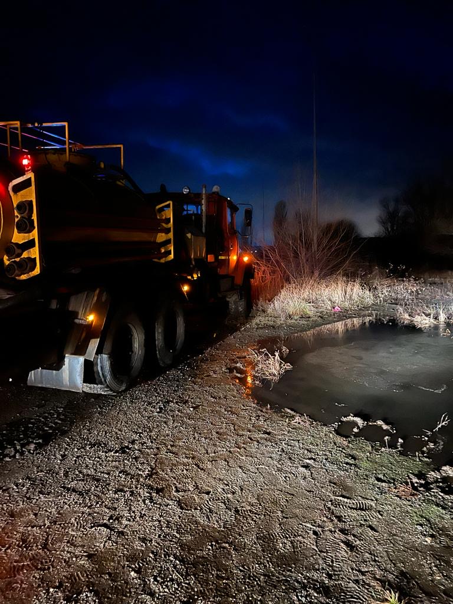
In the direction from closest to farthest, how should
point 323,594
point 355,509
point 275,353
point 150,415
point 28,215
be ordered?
point 323,594 → point 355,509 → point 28,215 → point 150,415 → point 275,353

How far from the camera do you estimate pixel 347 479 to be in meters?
3.45

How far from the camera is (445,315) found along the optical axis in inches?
432

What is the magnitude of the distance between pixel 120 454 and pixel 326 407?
242cm

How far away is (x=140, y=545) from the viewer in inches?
106

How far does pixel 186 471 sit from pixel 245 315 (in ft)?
26.7

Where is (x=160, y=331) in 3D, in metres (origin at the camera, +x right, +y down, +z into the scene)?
(-1.02, 0.46, 6.59)

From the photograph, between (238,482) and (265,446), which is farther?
(265,446)

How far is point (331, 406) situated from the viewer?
507cm

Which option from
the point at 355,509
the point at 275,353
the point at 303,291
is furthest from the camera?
the point at 303,291

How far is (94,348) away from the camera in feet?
16.5

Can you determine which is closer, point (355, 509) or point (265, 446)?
point (355, 509)

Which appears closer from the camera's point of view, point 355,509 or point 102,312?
point 355,509

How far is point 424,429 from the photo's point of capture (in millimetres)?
4418

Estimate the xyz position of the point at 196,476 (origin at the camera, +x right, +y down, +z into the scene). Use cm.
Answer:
(-25, 143, 351)

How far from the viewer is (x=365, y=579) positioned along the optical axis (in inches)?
94.9

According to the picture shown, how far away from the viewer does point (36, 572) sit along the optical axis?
2.49 metres

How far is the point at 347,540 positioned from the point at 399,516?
496 millimetres

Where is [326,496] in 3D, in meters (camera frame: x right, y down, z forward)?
(0.75, 1.46, 3.21)

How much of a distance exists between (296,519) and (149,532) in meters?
0.99

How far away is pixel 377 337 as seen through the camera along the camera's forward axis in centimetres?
891

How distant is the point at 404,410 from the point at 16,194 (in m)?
4.67

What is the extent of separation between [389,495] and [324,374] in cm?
312
